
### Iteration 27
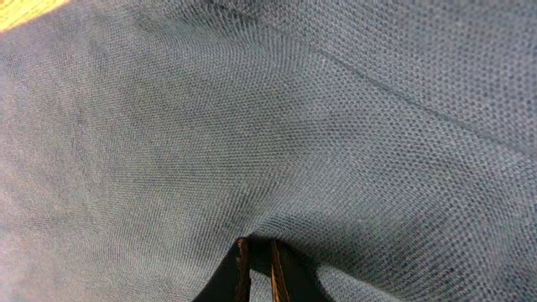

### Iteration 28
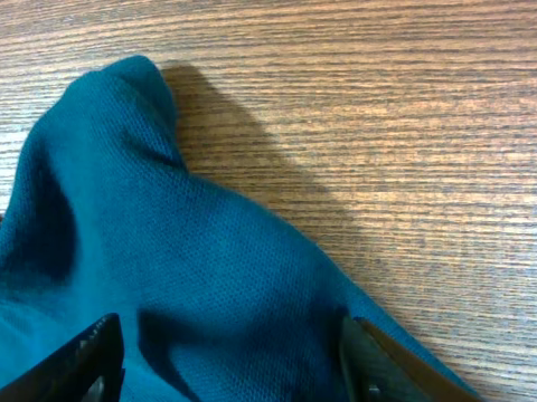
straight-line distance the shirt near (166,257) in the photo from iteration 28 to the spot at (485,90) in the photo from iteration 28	0.102 meters
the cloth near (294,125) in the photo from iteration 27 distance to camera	0.085 meters
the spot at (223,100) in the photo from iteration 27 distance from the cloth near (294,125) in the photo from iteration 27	0.027 meters
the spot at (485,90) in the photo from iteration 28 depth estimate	0.109 meters
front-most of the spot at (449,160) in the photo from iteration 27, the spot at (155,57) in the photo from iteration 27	the spot at (449,160) in the photo from iteration 27
